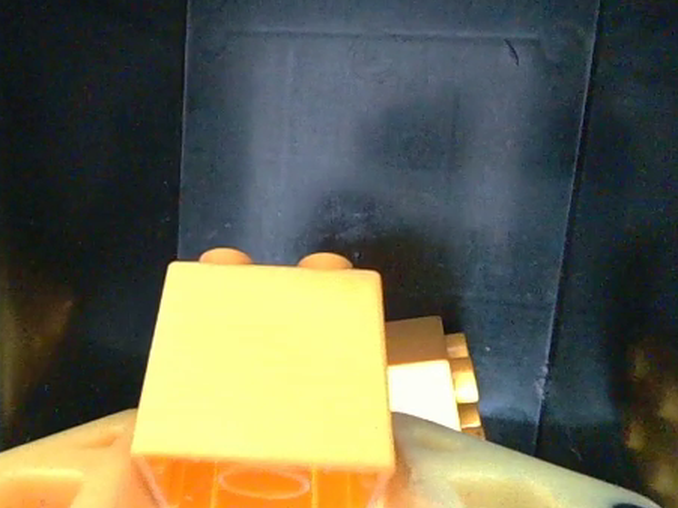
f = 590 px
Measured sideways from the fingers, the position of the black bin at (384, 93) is 1.1 in to the right.
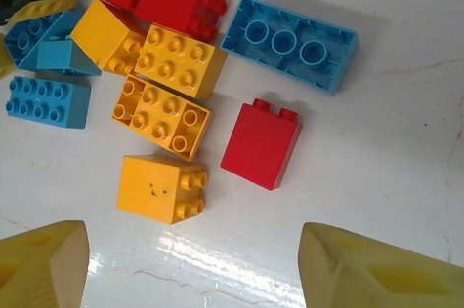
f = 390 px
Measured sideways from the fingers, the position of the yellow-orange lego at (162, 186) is 0.7 in to the left.
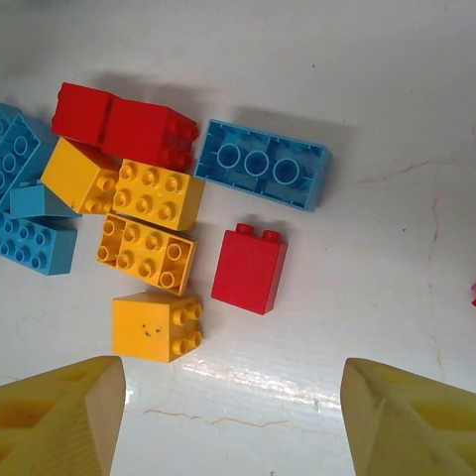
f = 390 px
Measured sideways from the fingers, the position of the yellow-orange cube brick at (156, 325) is 1.6 in to the left.
